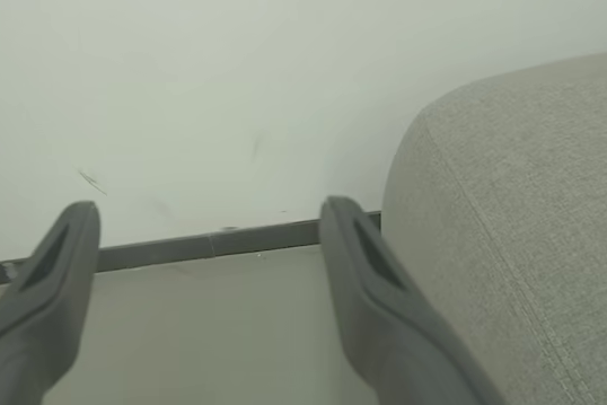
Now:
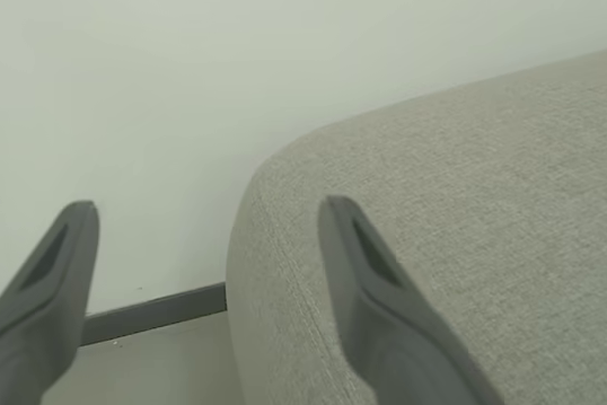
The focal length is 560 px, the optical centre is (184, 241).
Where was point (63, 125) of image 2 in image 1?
[248, 58]
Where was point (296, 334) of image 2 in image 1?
[467, 223]
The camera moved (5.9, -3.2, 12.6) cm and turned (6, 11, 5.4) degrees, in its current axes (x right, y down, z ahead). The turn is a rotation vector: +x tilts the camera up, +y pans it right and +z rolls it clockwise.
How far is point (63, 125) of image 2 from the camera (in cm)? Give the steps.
In image 1: (248, 58)
Lens distortion: small
Corrected for the turn = (248, 58) rotated by (-6, -11, -5.4) degrees = (126, 121)
Shift in x = 126 − 63 = 63 px
Pixels from centre = 126 − 184 = -58 px
Depth = (focal length × move right − pixels from centre × move ahead) ÷ shift = (560 × 5.9 − (-58) × 12.6) ÷ 63 = (3304 − (-730.8)) ÷ 63 = 4034.8 ÷ 63 = 64.0 cm
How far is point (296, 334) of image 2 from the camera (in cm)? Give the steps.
In image 1: (467, 223)
Lens distortion: small
Corrected for the turn = (467, 223) rotated by (-6, -11, -5.4) degrees = (343, 261)
Shift in y = 261 − 334 = -73 px
Pixels from centre = 261 − 241 = 20 px
Depth = (focal length × move down − pixels from centre × move ahead) ÷ shift = (560 × (-3.2) − 20 × 12.6) ÷ (-73) = (-1792 − 252) ÷ (-73) = -2044 ÷ (-73) = 28.0 cm
